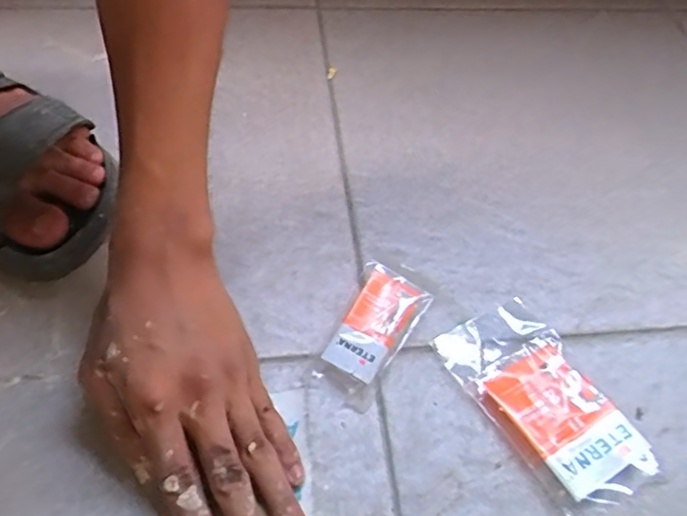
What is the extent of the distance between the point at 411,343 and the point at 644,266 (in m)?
0.19

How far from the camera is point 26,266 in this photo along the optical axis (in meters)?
0.37

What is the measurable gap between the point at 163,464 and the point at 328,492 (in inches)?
3.59

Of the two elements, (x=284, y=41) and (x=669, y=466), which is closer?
(x=669, y=466)

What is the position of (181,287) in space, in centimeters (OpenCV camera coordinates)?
(-9.0, 1.6, 32.7)

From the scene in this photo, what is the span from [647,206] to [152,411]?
39.6 centimetres

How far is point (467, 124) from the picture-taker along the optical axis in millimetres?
517

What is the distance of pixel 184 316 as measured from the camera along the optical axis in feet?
1.04

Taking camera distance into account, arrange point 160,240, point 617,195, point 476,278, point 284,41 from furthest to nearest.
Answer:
point 284,41, point 617,195, point 476,278, point 160,240

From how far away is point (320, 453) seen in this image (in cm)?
33.8

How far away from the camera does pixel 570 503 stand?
0.32m

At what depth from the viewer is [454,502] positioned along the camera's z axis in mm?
325

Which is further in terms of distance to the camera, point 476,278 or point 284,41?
point 284,41

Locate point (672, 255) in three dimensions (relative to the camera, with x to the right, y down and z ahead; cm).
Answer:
(24.7, -0.2, 43.7)

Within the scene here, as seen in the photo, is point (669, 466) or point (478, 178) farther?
point (478, 178)

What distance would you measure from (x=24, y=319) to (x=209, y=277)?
0.13 m

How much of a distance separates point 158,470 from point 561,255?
1.004 ft

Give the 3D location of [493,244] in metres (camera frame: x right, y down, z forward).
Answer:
(0.111, -0.010, 0.433)

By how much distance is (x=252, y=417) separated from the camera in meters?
0.32

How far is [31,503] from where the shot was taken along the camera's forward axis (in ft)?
1.01

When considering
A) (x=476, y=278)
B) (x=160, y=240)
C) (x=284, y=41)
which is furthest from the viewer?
(x=284, y=41)

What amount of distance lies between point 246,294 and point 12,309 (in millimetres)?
147

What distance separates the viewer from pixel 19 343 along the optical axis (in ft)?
1.19
